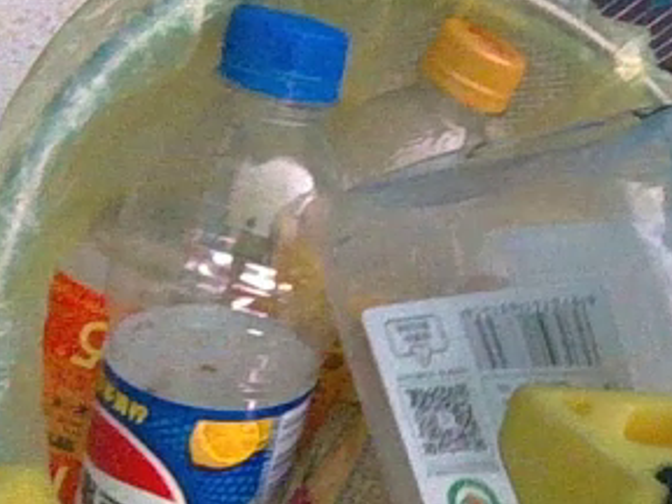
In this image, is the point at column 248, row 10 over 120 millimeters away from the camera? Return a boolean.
true
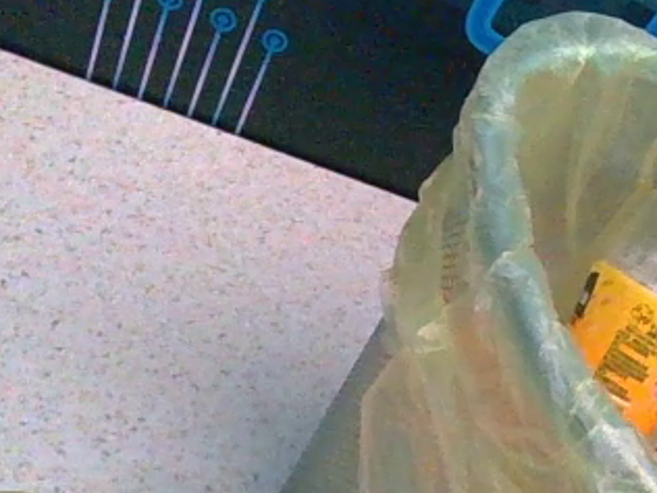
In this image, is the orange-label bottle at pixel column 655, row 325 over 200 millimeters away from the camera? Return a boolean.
true
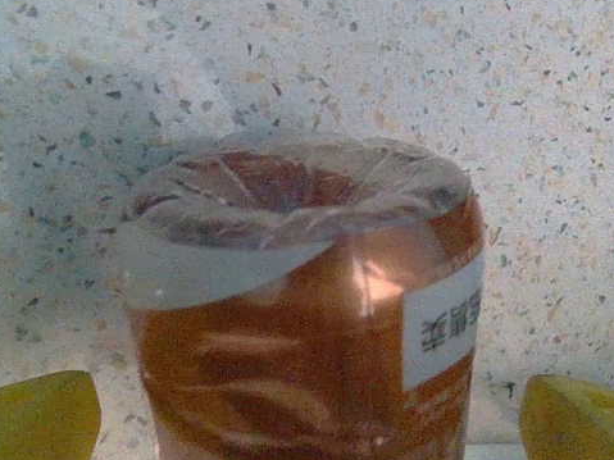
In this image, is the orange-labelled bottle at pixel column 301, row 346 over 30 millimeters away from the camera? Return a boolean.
true
